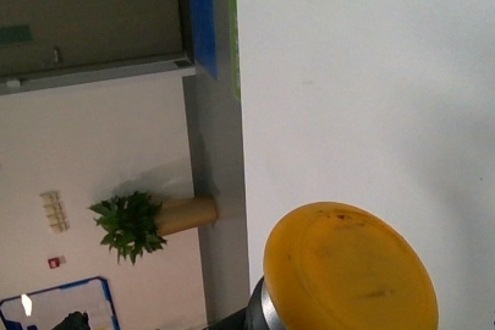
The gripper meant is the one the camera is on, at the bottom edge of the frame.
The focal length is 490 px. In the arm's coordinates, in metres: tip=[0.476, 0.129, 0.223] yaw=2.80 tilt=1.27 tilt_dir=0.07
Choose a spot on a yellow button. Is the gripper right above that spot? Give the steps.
Yellow button: at (351, 290)
Where the gripper would land: (279, 324)
Gap right in the picture ~ 0.004 m
Gap up in the picture ~ 0.015 m
Picture right, in the arm's axes = (cos(yaw), sin(yaw)) = (cos(2.80), sin(2.80)) = (-0.942, 0.335)
Picture up, in the arm's axes = (-sin(yaw), cos(yaw)) = (-0.335, -0.942)
Move = gap right * picture right + gap up * picture up = 0.004 * (-0.942, 0.335) + 0.015 * (-0.335, -0.942) = (-0.009, -0.013) m
Goal = tip + move = (0.476, 0.129) + (-0.009, -0.013) = (0.467, 0.116) m
Distance to move = sqrt((-0.009)**2 + (-0.013)**2) = 0.016 m
Lined up (within 0.02 m)? 0.016 < 0.02, so yes
